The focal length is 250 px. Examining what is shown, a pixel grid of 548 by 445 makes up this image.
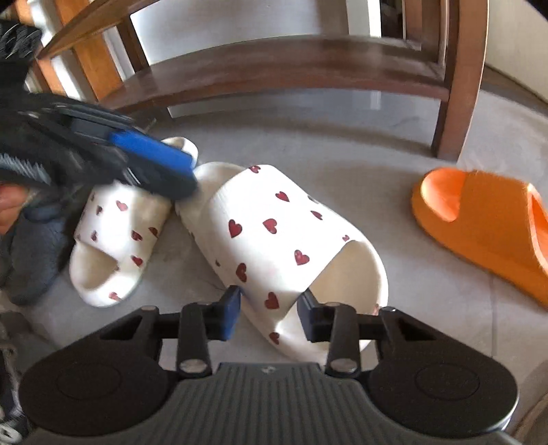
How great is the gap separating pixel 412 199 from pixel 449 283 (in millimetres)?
85

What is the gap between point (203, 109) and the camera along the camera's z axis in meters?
0.438

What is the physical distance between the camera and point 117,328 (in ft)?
0.219

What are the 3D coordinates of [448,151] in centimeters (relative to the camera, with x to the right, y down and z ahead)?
(21.5, -9.9, 24.2)

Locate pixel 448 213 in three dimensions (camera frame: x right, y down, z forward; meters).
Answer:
(0.155, -0.017, 0.182)

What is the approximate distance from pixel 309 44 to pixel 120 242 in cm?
39.1

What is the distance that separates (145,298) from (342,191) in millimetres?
222

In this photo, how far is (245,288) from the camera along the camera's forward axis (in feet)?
0.472

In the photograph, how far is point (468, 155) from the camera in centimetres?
25.2

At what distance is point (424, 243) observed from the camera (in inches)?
7.78

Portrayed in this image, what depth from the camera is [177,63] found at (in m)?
0.422

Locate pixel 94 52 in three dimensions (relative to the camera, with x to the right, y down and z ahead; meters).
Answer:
(-0.389, -0.398, 0.353)

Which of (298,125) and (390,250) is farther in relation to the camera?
(298,125)

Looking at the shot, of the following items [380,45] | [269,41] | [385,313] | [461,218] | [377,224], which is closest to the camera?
[385,313]

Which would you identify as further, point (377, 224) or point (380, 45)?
point (380, 45)

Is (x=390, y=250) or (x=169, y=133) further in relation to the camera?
(x=169, y=133)

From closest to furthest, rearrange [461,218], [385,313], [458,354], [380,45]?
1. [458,354]
2. [385,313]
3. [461,218]
4. [380,45]

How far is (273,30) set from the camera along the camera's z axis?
45.7cm

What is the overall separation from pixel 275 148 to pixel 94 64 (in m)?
0.475

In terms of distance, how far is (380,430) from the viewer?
35 millimetres

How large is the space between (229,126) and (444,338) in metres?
0.388

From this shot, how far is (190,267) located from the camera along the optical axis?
231mm

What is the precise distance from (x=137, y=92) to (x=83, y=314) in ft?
1.186
